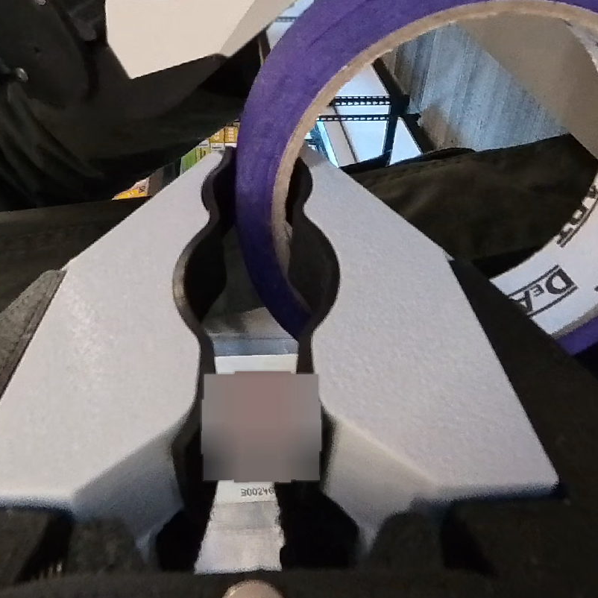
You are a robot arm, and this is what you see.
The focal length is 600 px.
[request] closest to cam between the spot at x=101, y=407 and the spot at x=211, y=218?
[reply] spot at x=101, y=407
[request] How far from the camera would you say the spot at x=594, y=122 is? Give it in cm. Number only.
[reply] 29.5
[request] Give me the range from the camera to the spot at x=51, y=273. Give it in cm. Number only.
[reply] 9.3
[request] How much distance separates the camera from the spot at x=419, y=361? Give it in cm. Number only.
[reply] 8.3
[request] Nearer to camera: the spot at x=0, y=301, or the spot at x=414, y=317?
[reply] spot at x=414, y=317
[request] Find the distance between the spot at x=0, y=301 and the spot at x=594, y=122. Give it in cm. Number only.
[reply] 30.1
